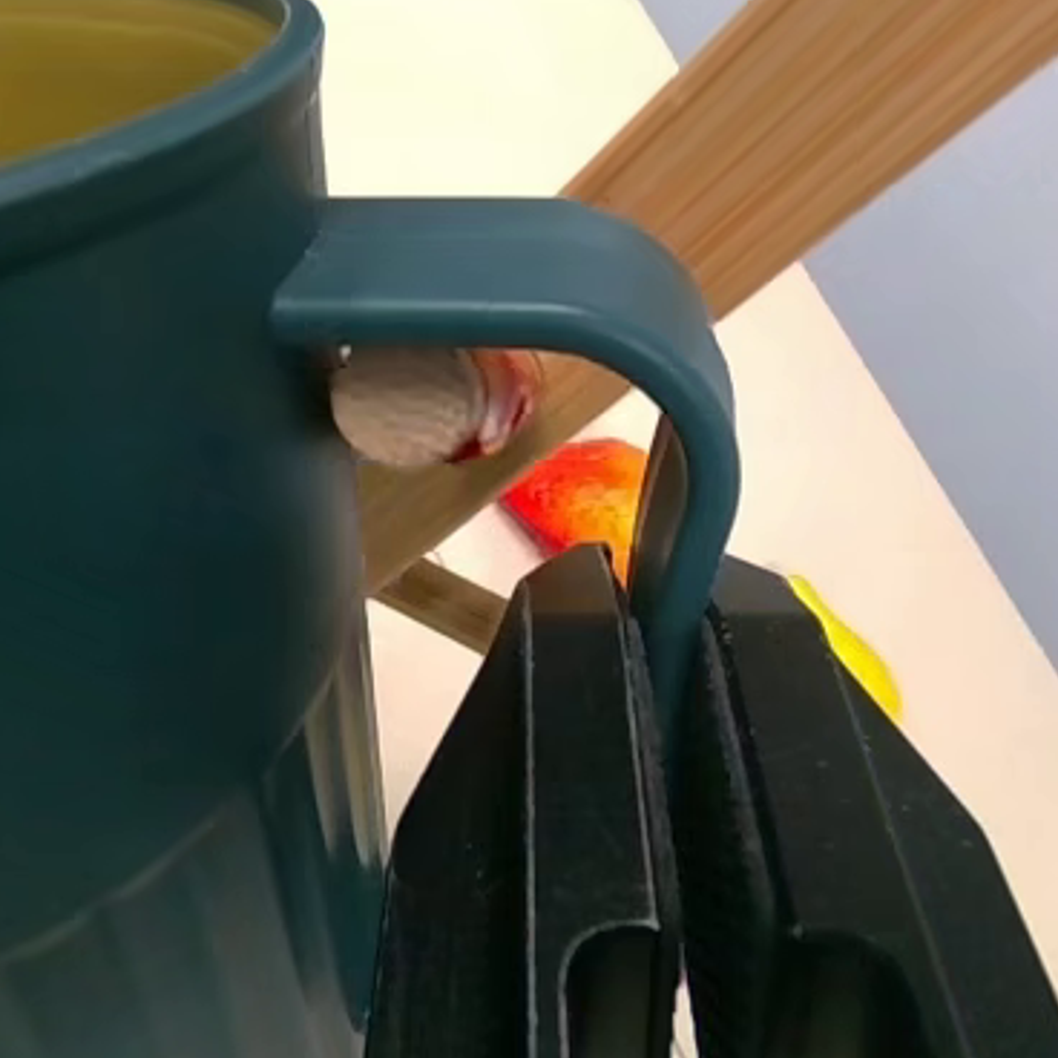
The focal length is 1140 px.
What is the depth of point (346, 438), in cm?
8.3
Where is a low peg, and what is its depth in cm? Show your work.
Pixel: (412, 406)
Endpoints: (332, 408), (530, 408)
Size in pixels = 530 − 332 = 198 px
Physical size ≈ 1.4 cm
Depth = focal length × physical size ÷ size in pixels = 1140 × 1.4 ÷ 198 = 8.1 cm
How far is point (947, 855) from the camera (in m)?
0.063
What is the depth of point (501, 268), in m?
0.072
